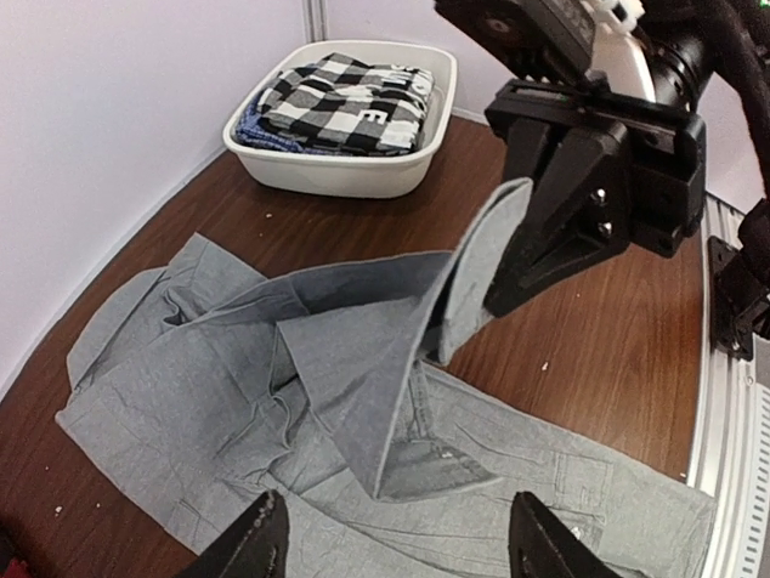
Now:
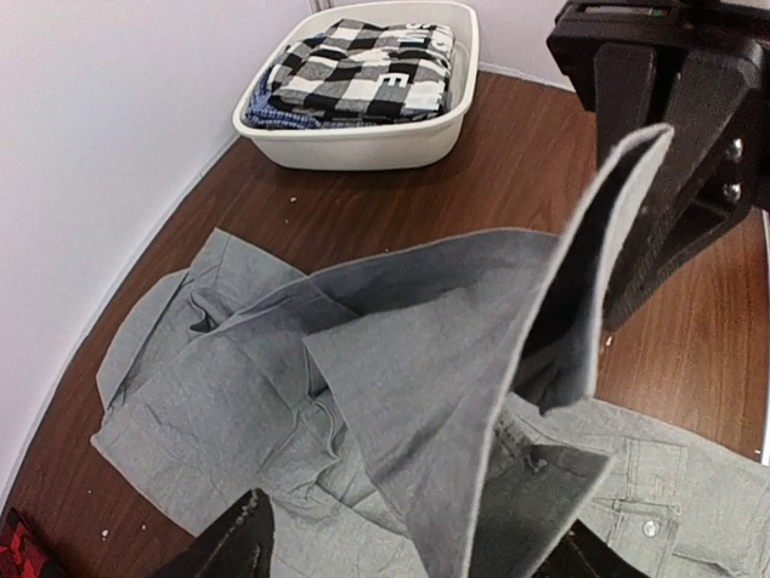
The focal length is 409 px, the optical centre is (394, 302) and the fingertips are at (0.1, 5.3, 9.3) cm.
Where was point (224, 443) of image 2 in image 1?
[185, 429]
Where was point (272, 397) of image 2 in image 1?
[233, 391]
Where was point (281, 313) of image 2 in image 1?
[253, 313]
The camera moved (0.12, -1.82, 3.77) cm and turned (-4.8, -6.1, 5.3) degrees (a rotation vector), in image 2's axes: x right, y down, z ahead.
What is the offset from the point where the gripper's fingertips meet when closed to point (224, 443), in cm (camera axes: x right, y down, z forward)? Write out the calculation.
Same point in image 1: (185, 429)
Lens distortion: too large to triangulate
Estimated depth ≈ 30.6 cm
Right of the camera ≈ -14.1 cm
Down from the camera ≈ 11.8 cm
Offset = (right, down, depth) - fingertips = (-14.1, 11.8, 30.6) - (0.1, 5.3, 9.3) = (-14.2, 6.5, 21.3) cm
Would the fingertips close on that exact spot? no
